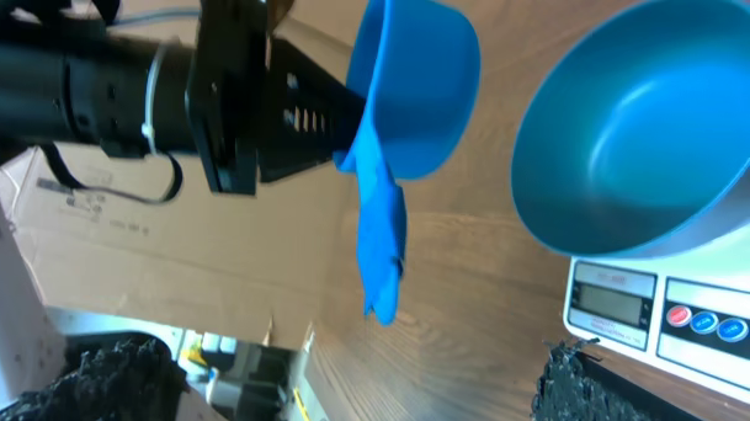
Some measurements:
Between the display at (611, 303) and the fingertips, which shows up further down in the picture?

The fingertips are further down in the picture.

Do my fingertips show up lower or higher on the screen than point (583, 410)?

The fingertips are higher in the picture.

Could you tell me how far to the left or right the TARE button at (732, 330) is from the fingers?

Should be 0.224 metres to the right.

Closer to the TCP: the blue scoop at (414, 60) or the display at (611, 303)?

The blue scoop is the nearer one.

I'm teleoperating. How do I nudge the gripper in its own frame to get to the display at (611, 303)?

It's 0.198 metres to the right, 0.114 metres down and 0.180 metres forward in the gripper's frame.

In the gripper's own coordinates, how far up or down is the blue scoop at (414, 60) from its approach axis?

You'd move 0.063 metres up.

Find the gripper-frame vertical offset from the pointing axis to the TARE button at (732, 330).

The gripper should go 0.086 metres down.

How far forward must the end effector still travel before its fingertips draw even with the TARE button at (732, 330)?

Something like 0.116 metres.

